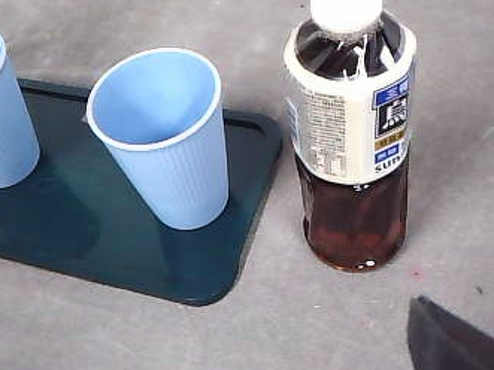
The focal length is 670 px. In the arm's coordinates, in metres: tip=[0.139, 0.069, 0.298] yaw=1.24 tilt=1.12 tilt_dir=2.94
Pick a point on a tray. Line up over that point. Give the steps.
Tray: at (72, 218)
Where the gripper would land: below the image
Offset right in the image ≈ -0.156 m
Offset up in the image ≈ 0.237 m
Image right, in the arm's axes = (cos(yaw), sin(yaw)) = (cos(1.24), sin(1.24)) = (0.325, 0.946)
Image up, in the arm's axes = (-sin(yaw), cos(yaw)) = (-0.946, 0.325)
Move = offset right × image right + offset up × image up = -0.156 × (0.325, 0.946) + 0.237 × (-0.946, 0.325) = (-0.275, -0.071) m
New position = tip + move = (0.139, 0.069) + (-0.275, -0.071) = (-0.136, -0.002) m
Length of the move = √((-0.275)² + (-0.071)²) = 0.284 m
Lined up already (within 0.02 m)? 0.284 ≥ 0.02, so no
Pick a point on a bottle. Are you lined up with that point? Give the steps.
Bottle: at (348, 57)
Where the gripper would land: below the image
Offset right in the image ≈ 0.045 m
Offset up in the image ≈ 0.174 m
Image right, in the arm's axes = (cos(yaw), sin(yaw)) = (cos(1.24), sin(1.24)) = (0.325, 0.946)
Image up, in the arm's axes = (-sin(yaw), cos(yaw)) = (-0.946, 0.325)
Move = offset right × image right + offset up × image up = 0.045 × (0.325, 0.946) + 0.174 × (-0.946, 0.325) = (-0.150, 0.099) m
New position = tip + move = (0.139, 0.069) + (-0.150, 0.099) = (-0.011, 0.168) m
Length of the move = √((-0.150)² + 0.099²) = 0.180 m
Lined up (within 0.02 m)? 0.180 ≥ 0.02, so no
